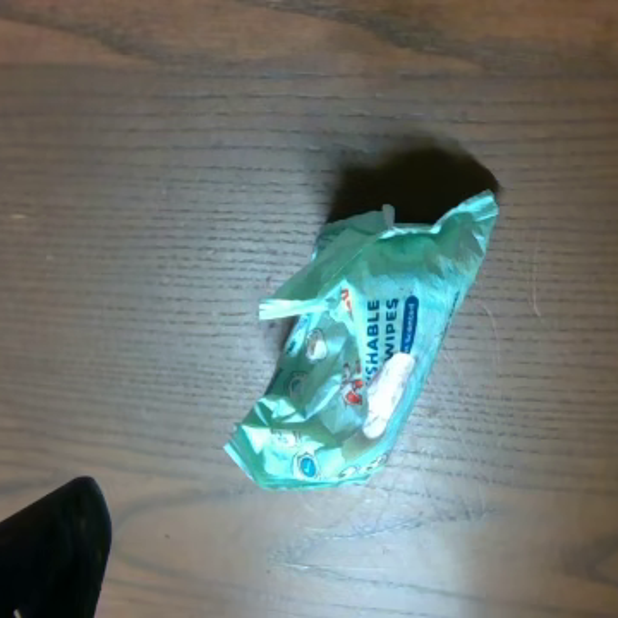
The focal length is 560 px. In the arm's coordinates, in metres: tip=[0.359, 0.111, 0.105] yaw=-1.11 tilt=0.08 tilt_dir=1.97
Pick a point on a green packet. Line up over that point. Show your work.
Green packet: at (378, 290)
Going straight down, the gripper lands at: (391, 328)
Gap right in the image ≈ -0.004 m
Gap up in the image ≈ 0.011 m
Image right, in the arm's axes = (cos(yaw), sin(yaw)) = (cos(-1.11), sin(-1.11)) = (0.445, -0.896)
Image up, in the arm's axes = (-sin(yaw), cos(yaw)) = (0.896, 0.445)
Move = gap right × image right + gap up × image up = -0.004 × (0.445, -0.896) + 0.011 × (0.896, 0.445) = (0.008, 0.008) m
Goal = tip + move = (0.359, 0.111) + (0.008, 0.008) = (0.367, 0.119) m
Length of the move = √(0.008² + 0.008²) = 0.011 m
Already lined up (within 0.02 m)? 0.011 < 0.02, so yes
